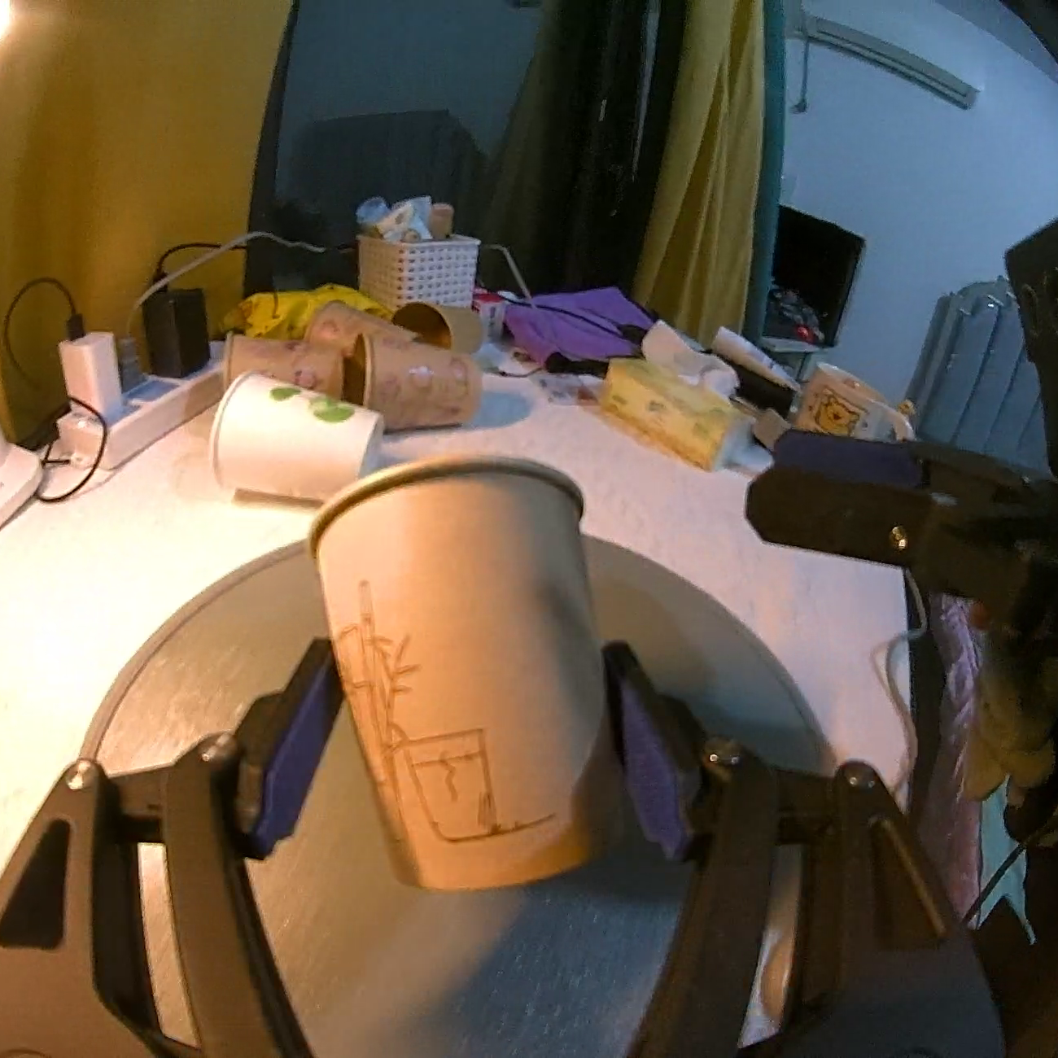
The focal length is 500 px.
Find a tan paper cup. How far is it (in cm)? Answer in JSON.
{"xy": [462, 652], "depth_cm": 8.5}
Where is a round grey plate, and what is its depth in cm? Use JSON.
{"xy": [698, 644], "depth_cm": 21.7}
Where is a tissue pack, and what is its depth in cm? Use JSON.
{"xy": [674, 412], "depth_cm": 35.4}
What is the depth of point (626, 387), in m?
0.384
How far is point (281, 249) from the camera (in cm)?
42.4
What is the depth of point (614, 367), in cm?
39.0
